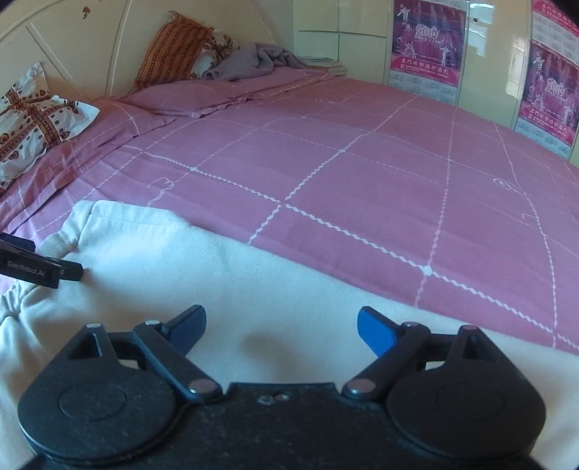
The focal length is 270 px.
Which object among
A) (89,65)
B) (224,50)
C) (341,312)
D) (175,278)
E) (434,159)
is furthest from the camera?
(224,50)

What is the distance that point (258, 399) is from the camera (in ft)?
0.175

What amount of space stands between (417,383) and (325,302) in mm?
138

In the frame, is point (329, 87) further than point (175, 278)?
Yes

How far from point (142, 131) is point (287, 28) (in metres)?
1.368

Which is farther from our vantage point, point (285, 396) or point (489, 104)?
point (489, 104)

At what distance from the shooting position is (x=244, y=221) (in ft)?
0.963

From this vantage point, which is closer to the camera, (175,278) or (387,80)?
(175,278)

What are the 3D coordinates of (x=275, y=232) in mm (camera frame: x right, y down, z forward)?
(-11, -15, 279)

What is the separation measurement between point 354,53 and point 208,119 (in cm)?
123.3

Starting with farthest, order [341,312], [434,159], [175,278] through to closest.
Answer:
[434,159], [175,278], [341,312]

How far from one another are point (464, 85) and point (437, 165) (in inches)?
46.32

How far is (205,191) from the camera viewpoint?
33.5cm

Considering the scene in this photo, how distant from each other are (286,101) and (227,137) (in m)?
0.289

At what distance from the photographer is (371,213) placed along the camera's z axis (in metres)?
0.291

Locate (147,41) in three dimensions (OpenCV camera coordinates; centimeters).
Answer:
(-49.0, -72.8, 65.0)

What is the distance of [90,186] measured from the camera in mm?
385

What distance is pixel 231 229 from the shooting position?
28.5cm

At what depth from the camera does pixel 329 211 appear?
0.295 metres

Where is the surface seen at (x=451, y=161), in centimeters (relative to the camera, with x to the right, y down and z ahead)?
(29.8, -15.4, 40.3)

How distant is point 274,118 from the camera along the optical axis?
0.516 metres

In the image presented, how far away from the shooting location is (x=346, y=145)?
1.365ft

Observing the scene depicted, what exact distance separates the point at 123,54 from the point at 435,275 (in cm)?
104.6
